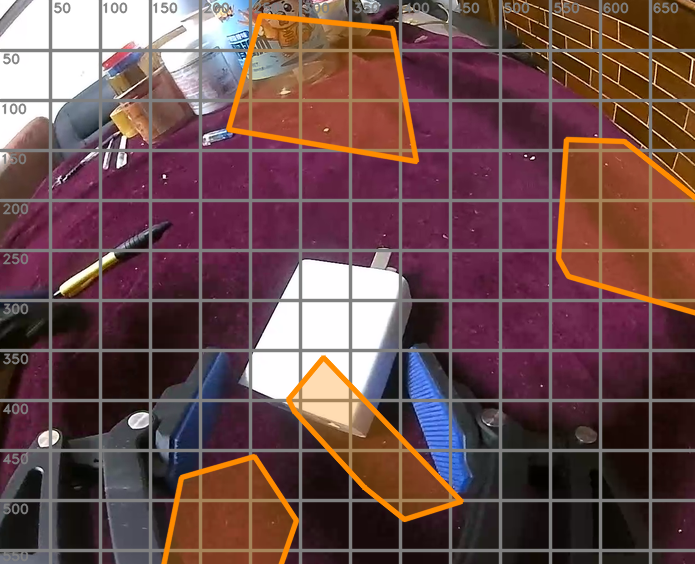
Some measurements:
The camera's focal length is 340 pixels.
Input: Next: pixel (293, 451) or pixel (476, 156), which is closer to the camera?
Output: pixel (293, 451)
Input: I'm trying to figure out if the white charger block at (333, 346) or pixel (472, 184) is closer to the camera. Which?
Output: white charger block at (333, 346)
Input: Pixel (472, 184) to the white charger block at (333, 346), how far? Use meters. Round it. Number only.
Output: 0.12
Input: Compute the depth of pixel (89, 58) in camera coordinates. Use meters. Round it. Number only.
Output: 1.03
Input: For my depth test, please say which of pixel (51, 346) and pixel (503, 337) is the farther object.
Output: pixel (51, 346)
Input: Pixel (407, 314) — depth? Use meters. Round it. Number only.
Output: 0.12
